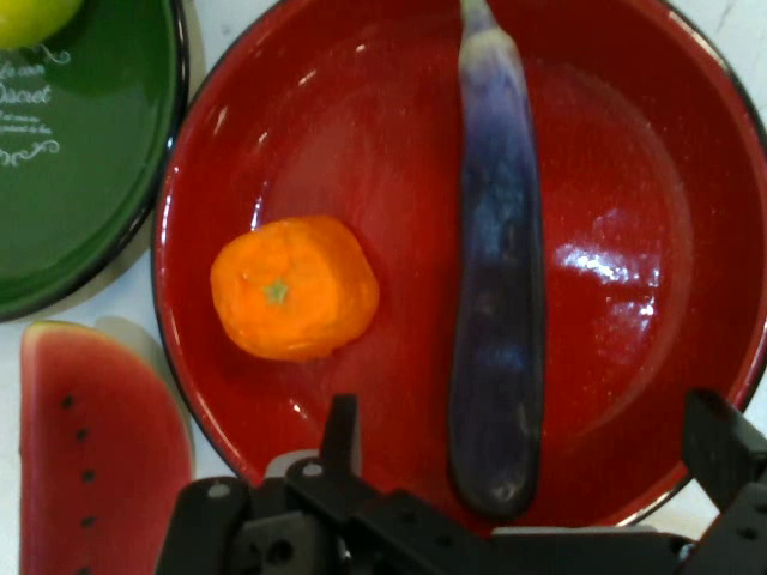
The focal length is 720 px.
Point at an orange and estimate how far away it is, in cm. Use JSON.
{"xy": [294, 288], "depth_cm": 27.9}
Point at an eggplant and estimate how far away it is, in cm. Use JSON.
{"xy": [494, 300], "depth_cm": 27.3}
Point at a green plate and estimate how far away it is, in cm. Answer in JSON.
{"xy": [72, 181], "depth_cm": 35.2}
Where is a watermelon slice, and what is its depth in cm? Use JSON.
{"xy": [97, 455], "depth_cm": 29.4}
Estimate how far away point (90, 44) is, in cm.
35.0
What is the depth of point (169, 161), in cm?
30.2
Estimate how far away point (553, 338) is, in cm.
30.1
